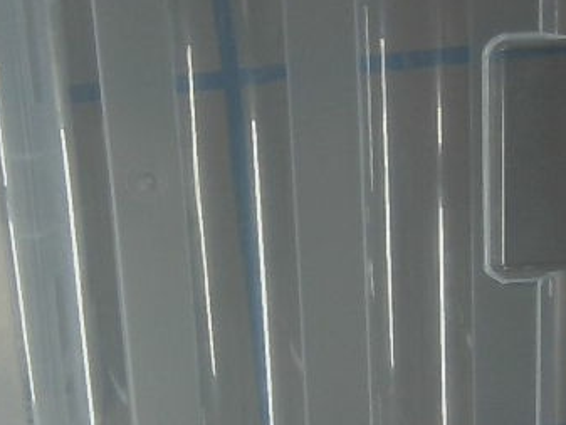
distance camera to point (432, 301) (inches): 18.6
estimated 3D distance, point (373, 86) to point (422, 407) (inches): 7.9
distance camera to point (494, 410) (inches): 19.2
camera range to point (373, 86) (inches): 17.5
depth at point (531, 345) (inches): 18.9
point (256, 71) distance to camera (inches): 17.3
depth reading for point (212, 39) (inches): 17.1
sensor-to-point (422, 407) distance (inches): 19.1
